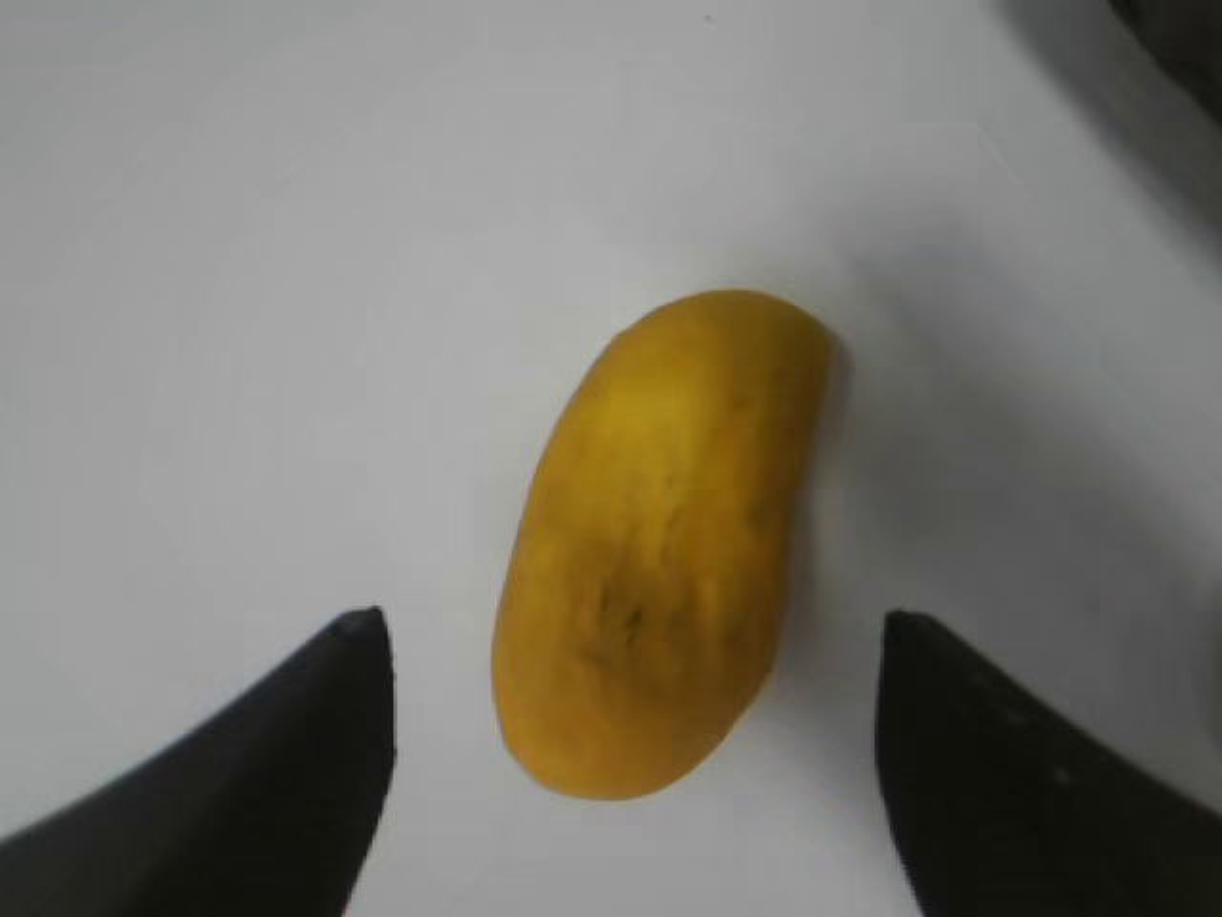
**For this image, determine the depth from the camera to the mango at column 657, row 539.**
About 19.4 cm.

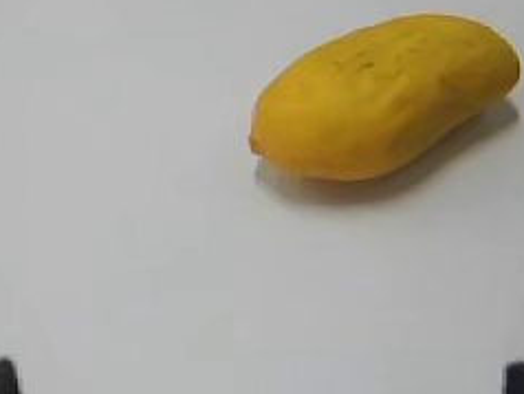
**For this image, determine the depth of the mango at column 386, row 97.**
About 43.8 cm.

